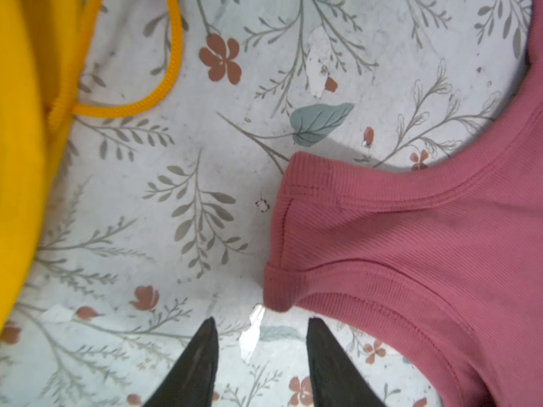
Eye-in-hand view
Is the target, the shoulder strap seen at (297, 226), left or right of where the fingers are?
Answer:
Right.
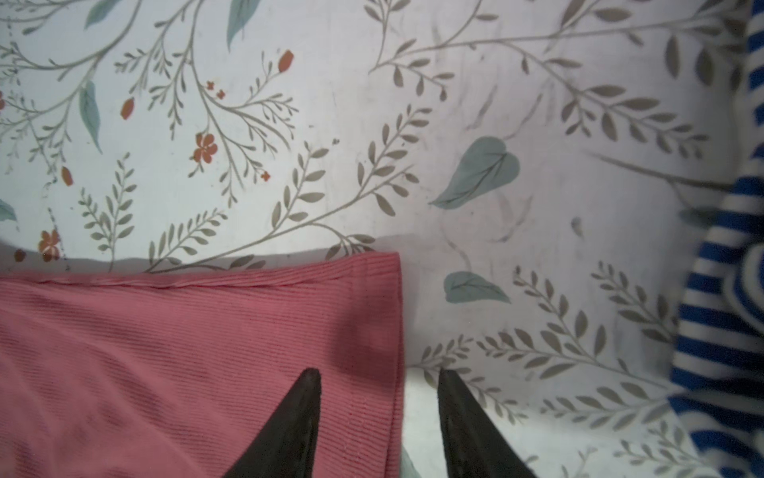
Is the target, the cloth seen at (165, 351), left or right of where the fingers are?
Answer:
Left.
